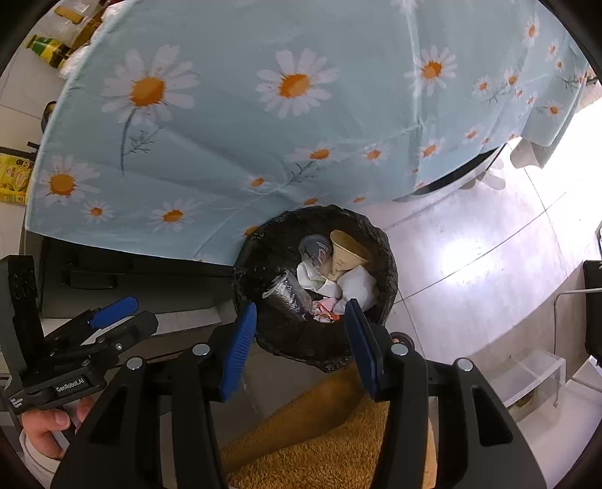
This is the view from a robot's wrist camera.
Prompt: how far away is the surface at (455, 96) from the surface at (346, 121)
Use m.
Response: approximately 0.144 m

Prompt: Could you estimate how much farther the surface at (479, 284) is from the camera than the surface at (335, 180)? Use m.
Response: approximately 0.364 m

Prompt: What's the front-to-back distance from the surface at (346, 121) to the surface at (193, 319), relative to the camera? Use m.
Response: approximately 0.671 m

